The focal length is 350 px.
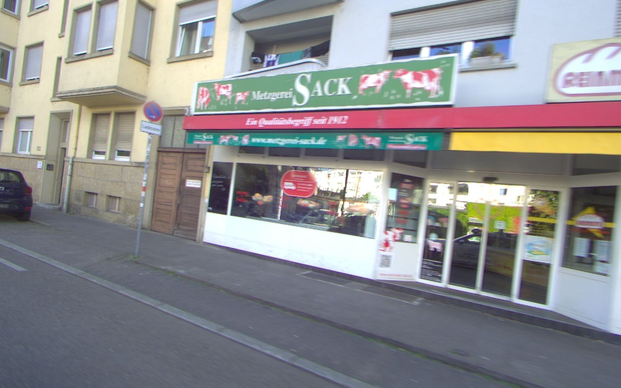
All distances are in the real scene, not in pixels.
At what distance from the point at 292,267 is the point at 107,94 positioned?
7.93m

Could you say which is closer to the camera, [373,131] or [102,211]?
[373,131]

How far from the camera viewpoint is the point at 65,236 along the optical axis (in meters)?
8.65

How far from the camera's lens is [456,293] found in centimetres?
686

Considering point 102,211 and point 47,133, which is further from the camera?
point 47,133

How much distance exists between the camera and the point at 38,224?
10094mm

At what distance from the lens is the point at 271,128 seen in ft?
23.9

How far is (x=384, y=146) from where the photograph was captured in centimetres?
611

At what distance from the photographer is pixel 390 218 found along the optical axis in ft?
24.0

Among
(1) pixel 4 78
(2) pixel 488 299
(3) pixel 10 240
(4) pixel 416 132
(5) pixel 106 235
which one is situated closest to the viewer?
(4) pixel 416 132

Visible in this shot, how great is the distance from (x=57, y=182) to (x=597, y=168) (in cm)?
1793

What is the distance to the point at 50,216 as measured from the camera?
11.8m

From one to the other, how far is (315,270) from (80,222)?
8.45m

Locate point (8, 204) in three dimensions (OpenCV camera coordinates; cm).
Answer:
(-839, 29, 955)

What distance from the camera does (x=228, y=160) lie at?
30.7ft

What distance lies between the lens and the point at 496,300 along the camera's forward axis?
21.7 ft

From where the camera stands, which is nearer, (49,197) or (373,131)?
(373,131)

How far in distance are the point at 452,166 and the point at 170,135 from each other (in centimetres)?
829

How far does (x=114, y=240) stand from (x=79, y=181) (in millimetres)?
5674

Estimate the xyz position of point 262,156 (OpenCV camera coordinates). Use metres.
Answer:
(-1.21, -0.90, 8.80)

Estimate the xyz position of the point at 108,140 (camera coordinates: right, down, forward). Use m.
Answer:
(-7.15, -1.81, 12.28)

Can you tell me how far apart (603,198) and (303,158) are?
831 cm

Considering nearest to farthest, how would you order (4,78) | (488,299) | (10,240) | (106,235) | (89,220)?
(488,299) < (10,240) < (106,235) < (89,220) < (4,78)
